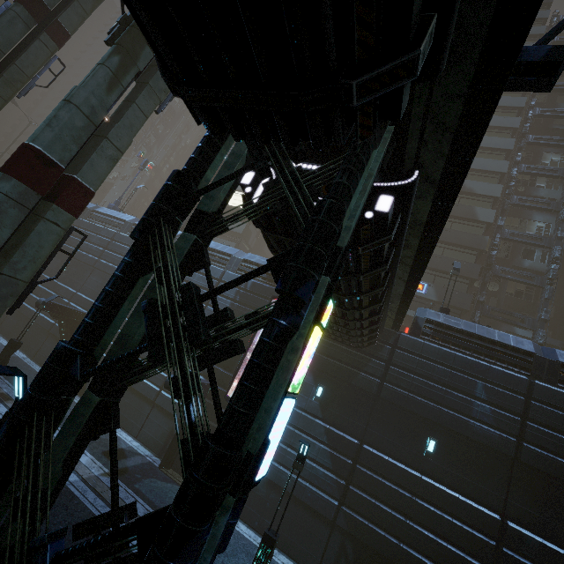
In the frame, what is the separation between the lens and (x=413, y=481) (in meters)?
12.8

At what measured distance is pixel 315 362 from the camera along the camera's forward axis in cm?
1598

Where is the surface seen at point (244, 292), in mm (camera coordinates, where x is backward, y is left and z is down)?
(-19016, 2526, 683)

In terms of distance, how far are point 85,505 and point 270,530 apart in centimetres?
706

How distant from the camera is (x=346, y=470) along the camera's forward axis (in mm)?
13641

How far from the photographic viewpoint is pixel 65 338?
20812 millimetres

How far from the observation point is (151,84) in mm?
10484

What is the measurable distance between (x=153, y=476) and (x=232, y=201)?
31.4 meters

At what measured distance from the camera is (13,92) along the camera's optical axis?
49.3 ft

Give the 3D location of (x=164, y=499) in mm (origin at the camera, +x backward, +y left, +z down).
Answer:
(-13047, 5443, 10050)

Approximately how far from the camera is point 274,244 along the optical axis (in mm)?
6906

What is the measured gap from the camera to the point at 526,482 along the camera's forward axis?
39.3 ft

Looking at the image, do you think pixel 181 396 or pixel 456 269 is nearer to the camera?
pixel 181 396

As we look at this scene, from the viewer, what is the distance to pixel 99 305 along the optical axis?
3980 mm

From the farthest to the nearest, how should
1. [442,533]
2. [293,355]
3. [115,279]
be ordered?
[442,533], [115,279], [293,355]

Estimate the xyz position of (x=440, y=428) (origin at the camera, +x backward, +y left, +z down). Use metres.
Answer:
(-13.48, -7.56, 7.01)

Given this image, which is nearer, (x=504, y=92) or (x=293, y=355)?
(x=293, y=355)

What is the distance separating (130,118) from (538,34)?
48.4m

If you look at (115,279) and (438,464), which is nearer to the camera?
(115,279)

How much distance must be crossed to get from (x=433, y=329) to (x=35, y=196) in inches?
712

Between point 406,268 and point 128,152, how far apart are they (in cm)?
6492

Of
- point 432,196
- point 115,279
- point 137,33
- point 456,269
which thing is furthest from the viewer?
point 456,269

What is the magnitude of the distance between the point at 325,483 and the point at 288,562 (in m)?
3.57
